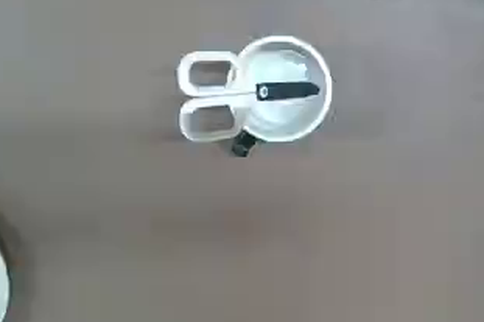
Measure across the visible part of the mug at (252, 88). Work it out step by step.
True size ≈ 8.6 cm
Endpoints: (244, 49), (263, 140)
Size in the image = √((263 - 244)² + (140 - 49)²) = 93 px
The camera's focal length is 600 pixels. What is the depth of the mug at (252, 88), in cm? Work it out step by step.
Distance from the camera = focal length · true size / size in the image = 600 · 8.6 / 93 = 55.5 cm
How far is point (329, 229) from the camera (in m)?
0.656
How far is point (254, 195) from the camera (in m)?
0.651
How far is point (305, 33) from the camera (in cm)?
62.0
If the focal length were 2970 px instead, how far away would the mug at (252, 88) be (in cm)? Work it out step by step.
Distance from the camera = focal length · true size / size in the image = 2970 · 8.6 / 93 = 274.6 cm
